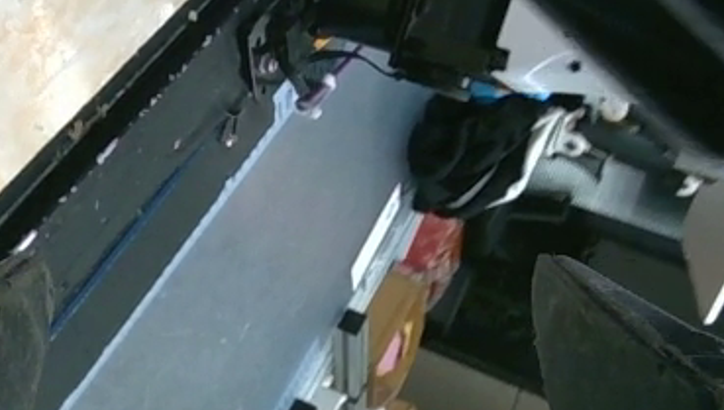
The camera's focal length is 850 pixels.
Point (430, 77) and point (116, 377): distance, in m? Leave out the unit.
0.268

Point (53, 157) and point (106, 285): distance, in m? Leave out the unit.
0.096

Point (310, 199) and point (75, 220): distance, in m? Leave out the unit.
0.327

Please report the distance between the lens and point (106, 285). Measure in m. Leave out the unit.
0.454

From the camera, how far is point (53, 157), in m? Leave out the unit.
0.384

How far into the scene is point (118, 289), counting from the camera, in m? Leave out the unit.
0.468

